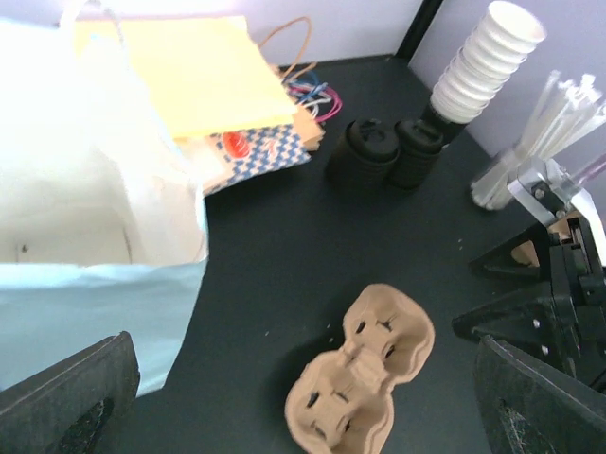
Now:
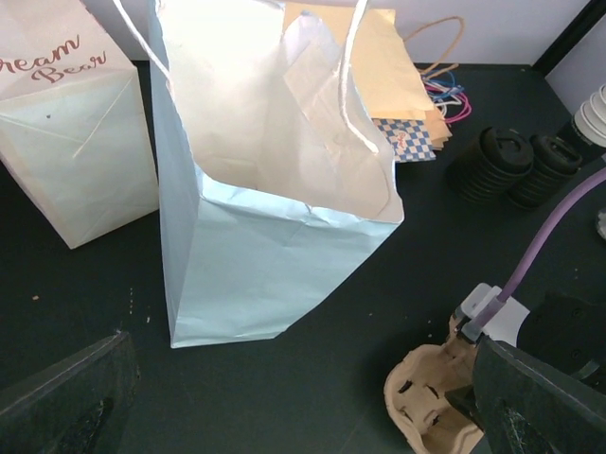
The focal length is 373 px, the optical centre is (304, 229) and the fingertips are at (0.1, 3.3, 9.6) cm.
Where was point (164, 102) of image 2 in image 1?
out of view
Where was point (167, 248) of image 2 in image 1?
out of view
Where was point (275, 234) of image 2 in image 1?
[67, 301]
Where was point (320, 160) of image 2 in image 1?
[145, 198]
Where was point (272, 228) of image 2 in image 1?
[58, 297]
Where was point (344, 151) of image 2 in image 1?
[164, 186]
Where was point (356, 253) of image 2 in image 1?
[182, 296]
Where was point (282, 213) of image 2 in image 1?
[51, 281]
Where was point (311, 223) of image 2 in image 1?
[96, 284]
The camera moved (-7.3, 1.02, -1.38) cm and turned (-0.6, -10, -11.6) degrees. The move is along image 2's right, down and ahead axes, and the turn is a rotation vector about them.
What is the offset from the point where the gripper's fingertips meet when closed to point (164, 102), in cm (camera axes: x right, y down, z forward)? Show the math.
In image 1: out of view, so can't triangulate
Depth ≈ 22.4 cm
Right of the camera = (x - centre x) · depth / focal length = (164 - 304) · 22.4 / 373 = -8.4 cm
Down from the camera = (y - centre y) · depth / focal length = (102 - 229) · 22.4 / 373 = -7.6 cm
From the fingertips = (right, down, depth) - fingertips = (-8.4, -7.6, 22.4) - (0.1, 3.3, 9.6) = (-8.5, -10.9, 12.8) cm
Between the fingers? no
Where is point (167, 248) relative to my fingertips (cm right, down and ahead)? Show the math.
In image 1: out of view, so can't triangulate
Depth ≈ 31.7 cm
Right of the camera ≈ -11.8 cm
Down from the camera ≈ 1.6 cm
From the fingertips = (right, down, depth) - fingertips = (-11.8, 1.6, 31.7) - (0.1, 3.3, 9.6) = (-11.9, -1.7, 22.1) cm
Between the fingers? no
